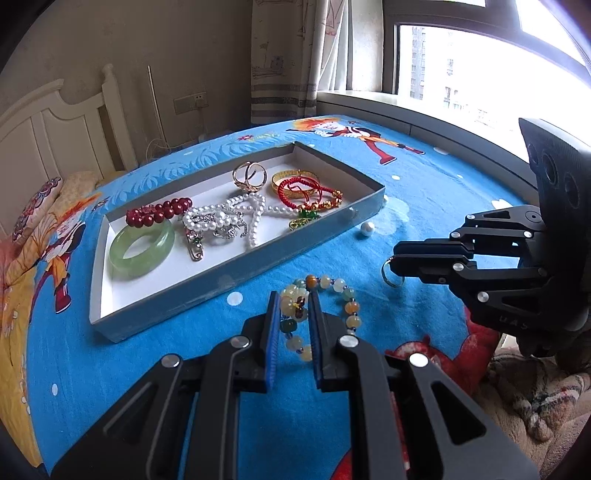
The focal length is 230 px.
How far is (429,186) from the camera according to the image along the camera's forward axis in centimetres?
28.2

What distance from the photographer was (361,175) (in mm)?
238

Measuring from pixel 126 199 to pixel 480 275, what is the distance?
442mm

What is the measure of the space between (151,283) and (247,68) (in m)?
1.228

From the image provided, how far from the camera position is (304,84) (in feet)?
2.112

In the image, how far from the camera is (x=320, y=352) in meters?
0.077

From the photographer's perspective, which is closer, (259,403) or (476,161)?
(259,403)

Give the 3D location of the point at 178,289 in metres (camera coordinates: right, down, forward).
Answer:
(-0.079, 0.031, 0.139)

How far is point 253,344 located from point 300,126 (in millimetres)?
526

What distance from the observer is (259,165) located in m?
0.303

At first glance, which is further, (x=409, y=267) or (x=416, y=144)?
(x=416, y=144)

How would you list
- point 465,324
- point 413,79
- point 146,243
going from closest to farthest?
point 465,324
point 146,243
point 413,79

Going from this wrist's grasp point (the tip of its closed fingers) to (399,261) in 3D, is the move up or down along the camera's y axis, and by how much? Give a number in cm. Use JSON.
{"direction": "up", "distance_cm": 2.2}

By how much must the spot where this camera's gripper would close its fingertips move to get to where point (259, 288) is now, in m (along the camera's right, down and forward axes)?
(-0.027, 0.001, 0.042)

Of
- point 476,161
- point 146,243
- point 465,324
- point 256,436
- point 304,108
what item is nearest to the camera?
point 256,436

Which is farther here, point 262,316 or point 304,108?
point 304,108

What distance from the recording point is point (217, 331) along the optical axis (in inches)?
5.73

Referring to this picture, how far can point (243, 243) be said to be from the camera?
20.6 cm

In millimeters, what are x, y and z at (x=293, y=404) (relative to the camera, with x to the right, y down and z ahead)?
(-1, 94, 109)

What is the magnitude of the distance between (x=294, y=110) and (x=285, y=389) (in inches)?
37.93

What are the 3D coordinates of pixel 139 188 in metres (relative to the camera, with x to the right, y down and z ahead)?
(-0.268, -0.094, 0.319)

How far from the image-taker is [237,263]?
157mm

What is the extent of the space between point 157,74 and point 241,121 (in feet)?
1.807

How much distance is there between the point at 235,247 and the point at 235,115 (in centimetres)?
114.7

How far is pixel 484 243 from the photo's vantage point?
0.404 feet

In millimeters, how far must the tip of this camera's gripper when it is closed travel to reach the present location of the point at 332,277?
56

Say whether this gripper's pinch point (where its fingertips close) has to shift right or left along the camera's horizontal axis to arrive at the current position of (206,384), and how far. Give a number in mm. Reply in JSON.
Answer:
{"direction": "left", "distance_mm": 27}
